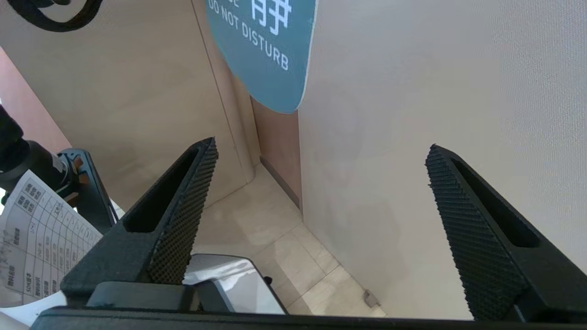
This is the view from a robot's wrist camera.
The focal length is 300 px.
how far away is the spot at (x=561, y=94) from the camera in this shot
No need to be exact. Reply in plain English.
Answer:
From the viewpoint of this photo, the spot at (x=561, y=94) is 9 in away.
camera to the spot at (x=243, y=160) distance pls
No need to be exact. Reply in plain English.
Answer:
The spot at (x=243, y=160) appears at a camera distance of 41 in.
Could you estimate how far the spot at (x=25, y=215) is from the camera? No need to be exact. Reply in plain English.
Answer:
From the lens, the spot at (x=25, y=215) is about 11 in away.
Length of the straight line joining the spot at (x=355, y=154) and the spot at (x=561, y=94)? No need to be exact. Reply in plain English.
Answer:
The actual distance between the spot at (x=355, y=154) and the spot at (x=561, y=94) is close to 13 in.
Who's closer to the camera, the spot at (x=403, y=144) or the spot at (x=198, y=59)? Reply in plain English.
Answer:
Between the spot at (x=198, y=59) and the spot at (x=403, y=144), the nearer to the camera turns out to be the spot at (x=403, y=144).
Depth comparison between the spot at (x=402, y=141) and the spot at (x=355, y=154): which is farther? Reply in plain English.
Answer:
Between the spot at (x=355, y=154) and the spot at (x=402, y=141), the one that lies farther from the camera is the spot at (x=355, y=154).
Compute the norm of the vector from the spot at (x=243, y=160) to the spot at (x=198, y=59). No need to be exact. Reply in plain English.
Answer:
The spot at (x=243, y=160) and the spot at (x=198, y=59) are 16 in apart.
